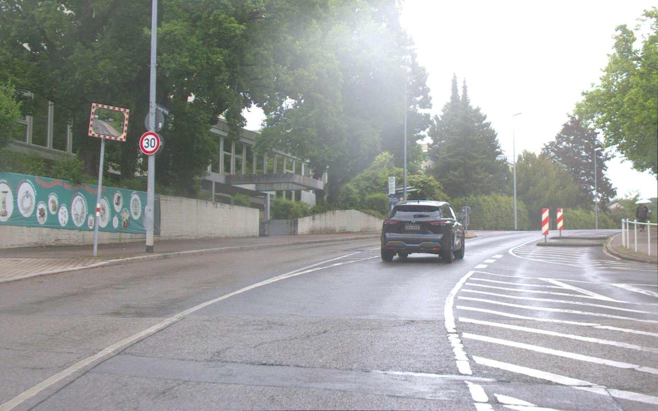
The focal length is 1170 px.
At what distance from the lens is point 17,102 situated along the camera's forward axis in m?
31.4

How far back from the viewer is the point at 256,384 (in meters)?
9.20

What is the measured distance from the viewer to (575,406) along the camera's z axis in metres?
8.35

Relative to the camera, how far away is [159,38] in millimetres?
36017

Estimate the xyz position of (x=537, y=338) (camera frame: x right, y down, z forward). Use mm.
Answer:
(2225, 1447, 12418)

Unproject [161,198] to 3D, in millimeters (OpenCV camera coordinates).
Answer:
(-5719, -111, 40717)

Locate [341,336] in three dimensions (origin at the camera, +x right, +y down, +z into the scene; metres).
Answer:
(0.16, 1.44, 12.65)

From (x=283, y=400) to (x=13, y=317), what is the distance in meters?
7.00

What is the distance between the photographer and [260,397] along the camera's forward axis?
878cm

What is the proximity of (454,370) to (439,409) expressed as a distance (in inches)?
77.8

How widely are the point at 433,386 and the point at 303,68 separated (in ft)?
105

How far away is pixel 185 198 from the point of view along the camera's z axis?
1686 inches

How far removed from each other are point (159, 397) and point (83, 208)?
2715cm

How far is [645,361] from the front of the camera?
1073cm

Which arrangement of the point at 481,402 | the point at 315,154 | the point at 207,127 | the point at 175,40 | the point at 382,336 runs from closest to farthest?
the point at 481,402
the point at 382,336
the point at 175,40
the point at 207,127
the point at 315,154

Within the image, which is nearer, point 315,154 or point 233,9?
point 233,9

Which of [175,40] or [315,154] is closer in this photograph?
[175,40]

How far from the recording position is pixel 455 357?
1091cm

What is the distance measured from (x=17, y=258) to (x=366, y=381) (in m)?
17.7

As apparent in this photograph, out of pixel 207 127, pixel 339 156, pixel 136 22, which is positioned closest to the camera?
pixel 136 22

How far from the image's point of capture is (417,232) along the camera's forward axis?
29.2m

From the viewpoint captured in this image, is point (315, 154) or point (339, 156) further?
point (315, 154)

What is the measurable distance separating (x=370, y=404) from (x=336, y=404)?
246mm
